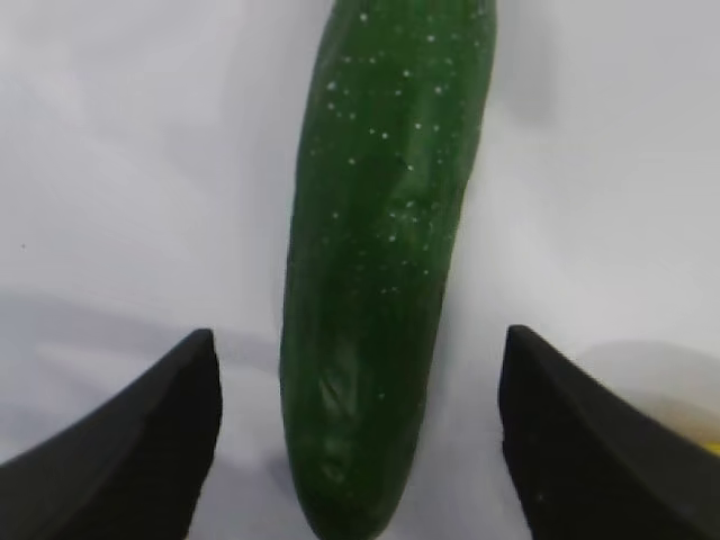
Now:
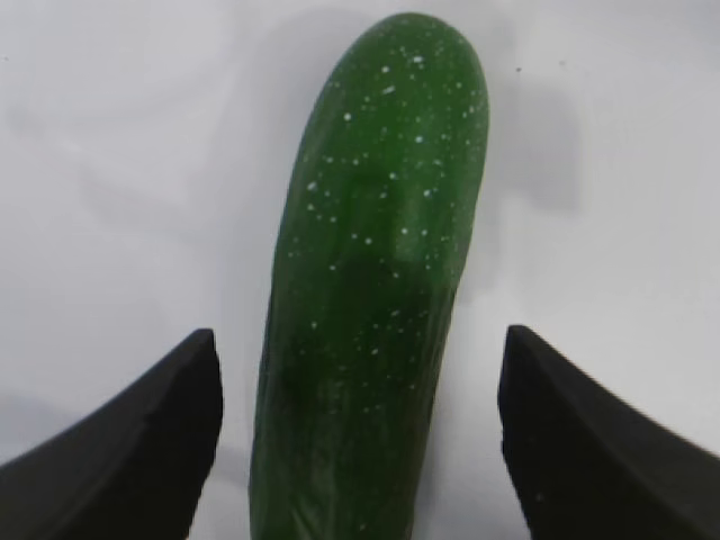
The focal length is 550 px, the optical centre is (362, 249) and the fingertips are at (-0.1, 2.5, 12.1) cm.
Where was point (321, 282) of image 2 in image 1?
[341, 176]
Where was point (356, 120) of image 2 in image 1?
[371, 20]
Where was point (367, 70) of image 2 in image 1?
out of view
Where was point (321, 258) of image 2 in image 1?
[340, 154]
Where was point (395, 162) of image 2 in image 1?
[409, 61]
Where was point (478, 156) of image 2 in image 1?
[487, 59]
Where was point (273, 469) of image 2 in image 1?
[302, 348]
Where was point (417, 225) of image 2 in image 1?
[430, 121]
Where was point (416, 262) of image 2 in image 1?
[429, 156]
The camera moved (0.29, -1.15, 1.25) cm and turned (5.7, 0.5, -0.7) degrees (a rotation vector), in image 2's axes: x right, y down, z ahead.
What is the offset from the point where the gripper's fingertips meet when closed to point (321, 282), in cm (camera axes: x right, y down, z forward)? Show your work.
Match in image 1: (341, 176)
Lens distortion: small
Without the rotation = (341, 176) rotated by (-5.7, -0.5, 0.7) degrees = (337, 231)
Parallax in y = 231 - 282 = -51 px
Pixels from centre = 231 - 249 = -18 px
Depth = (focal length * move down - pixels from centre * move ahead) / parallax = (550 * (-1.15) - (-18) * 1.25) / (-51) = (-632.5 - (-22.5)) / (-51) = -610 / (-51) = 12.0 cm
Right of the camera = (x - centre x) * depth / focal length = (321 - 362) * 12.0 / 550 = -0.9 cm
Down from the camera = (y - centre y) * depth / focal length = (282 - 249) * 12.0 / 550 = 0.7 cm
Offset = (right, down, depth) - fingertips = (-0.9, 0.7, 12.0) - (-0.1, 2.5, 12.1) = (-0.8, -1.8, -0.1) cm
Would the fingertips close on that exact spot? maybe
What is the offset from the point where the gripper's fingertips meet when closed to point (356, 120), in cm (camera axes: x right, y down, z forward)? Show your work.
Match in image 1: (371, 20)
Lens distortion: small
Without the rotation = (371, 20) rotated by (-5.7, -0.5, 0.7) degrees = (368, 82)
Parallax in y = 82 - 120 = -38 px
Pixels from centre = 82 - 249 = -167 px
Depth = (focal length * move down - pixels from centre * move ahead) / parallax = (550 * (-1.15) - (-167) * 1.25) / (-38) = (-632.5 - (-208.75)) / (-38) = -423.75 / (-38) = 11.2 cm
Right of the camera = (x - centre x) * depth / focal length = (356 - 362) * 11.2 / 550 = -0.1 cm
Down from the camera = (y - centre y) * depth / focal length = (120 - 249) * 11.2 / 550 = -2.6 cm
Offset = (right, down, depth) - fingertips = (-0.1, -2.6, 11.2) - (-0.1, 2.5, 12.1) = (0.0, -5.1, -0.9) cm
Would the fingertips close on that exact spot? no
